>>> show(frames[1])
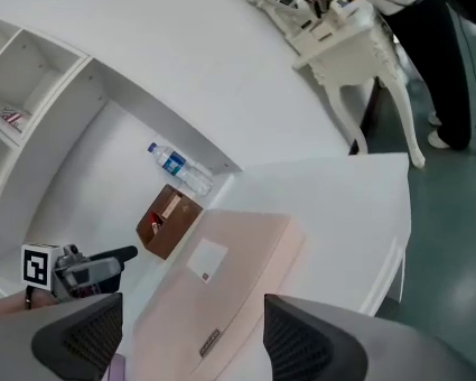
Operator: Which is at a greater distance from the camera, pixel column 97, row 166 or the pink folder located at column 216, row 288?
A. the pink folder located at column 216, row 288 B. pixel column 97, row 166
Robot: B.
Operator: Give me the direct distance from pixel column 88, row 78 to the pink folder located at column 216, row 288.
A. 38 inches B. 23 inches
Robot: B.
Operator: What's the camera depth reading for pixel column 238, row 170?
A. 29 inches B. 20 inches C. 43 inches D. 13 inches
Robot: B.
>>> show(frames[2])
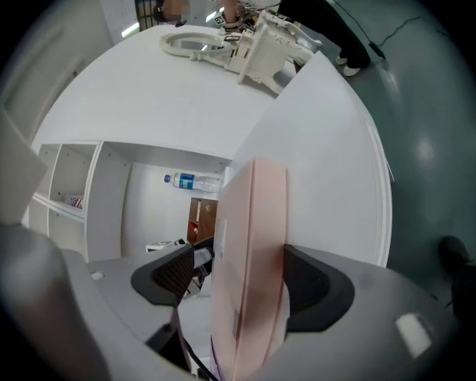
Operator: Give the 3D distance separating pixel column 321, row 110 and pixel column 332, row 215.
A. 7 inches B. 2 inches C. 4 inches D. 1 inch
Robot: C.
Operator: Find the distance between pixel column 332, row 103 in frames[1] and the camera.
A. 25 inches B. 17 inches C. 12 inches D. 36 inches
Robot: D.
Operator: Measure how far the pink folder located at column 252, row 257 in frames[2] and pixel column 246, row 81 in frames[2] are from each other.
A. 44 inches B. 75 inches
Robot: A.
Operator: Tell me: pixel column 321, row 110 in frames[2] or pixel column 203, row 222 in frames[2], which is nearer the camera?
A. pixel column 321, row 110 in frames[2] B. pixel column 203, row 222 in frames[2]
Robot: A.
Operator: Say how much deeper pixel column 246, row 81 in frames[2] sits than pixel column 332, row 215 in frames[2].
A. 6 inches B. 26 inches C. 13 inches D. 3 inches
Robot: B.
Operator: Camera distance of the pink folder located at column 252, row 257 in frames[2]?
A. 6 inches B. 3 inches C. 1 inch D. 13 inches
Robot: B.
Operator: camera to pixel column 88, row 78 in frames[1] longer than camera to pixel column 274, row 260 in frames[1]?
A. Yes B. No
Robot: A.
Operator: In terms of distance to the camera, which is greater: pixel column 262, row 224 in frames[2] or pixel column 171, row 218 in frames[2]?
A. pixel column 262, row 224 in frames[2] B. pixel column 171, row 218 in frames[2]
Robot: B.
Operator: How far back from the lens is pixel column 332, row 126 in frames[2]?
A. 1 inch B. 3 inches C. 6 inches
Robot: B.
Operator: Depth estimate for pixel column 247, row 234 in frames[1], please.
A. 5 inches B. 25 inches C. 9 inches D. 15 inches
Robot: C.
